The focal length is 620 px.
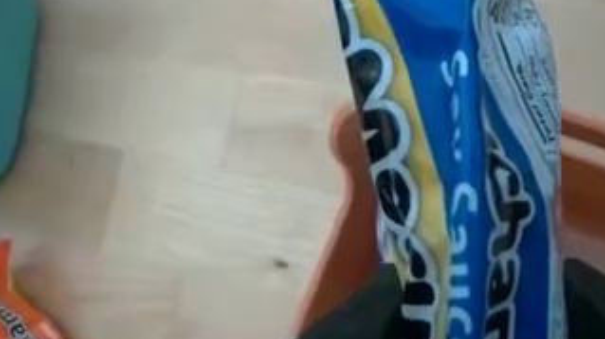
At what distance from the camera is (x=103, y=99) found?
1.067ft

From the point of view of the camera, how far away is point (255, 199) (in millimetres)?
283

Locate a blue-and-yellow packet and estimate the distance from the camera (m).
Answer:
[458, 122], 0.073 m

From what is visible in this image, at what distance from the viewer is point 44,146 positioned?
1.090ft

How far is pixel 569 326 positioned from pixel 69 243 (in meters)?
0.28

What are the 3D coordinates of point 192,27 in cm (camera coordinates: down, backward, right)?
(-6.9, -31.4, -5.2)

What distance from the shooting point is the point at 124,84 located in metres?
0.32

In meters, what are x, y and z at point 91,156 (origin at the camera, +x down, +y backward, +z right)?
(-0.006, -0.321, -0.100)

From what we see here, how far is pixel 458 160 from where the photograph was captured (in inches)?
2.88

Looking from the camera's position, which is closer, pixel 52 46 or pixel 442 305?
pixel 442 305

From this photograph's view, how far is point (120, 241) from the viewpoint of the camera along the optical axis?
30.5cm

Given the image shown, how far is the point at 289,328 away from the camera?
26.5 centimetres

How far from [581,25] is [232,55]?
16.0 cm

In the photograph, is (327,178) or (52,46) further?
(52,46)

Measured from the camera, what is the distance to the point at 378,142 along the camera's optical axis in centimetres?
7.9

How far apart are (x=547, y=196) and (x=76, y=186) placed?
10.95 inches

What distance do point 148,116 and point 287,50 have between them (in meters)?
0.08

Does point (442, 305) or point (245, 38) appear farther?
point (245, 38)
